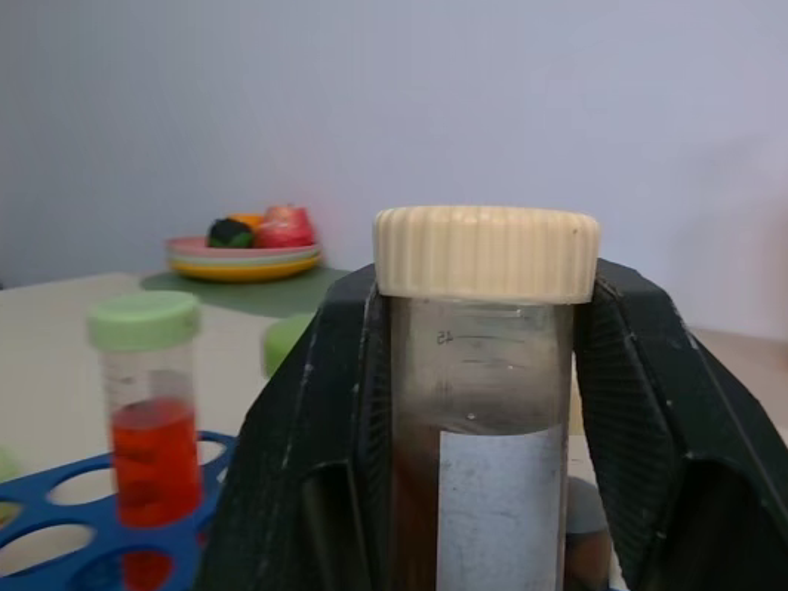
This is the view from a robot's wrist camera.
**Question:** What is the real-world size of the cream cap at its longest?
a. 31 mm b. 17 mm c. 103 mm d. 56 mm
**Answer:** a

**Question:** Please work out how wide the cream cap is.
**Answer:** 12 mm

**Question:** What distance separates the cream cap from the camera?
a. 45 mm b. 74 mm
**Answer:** b

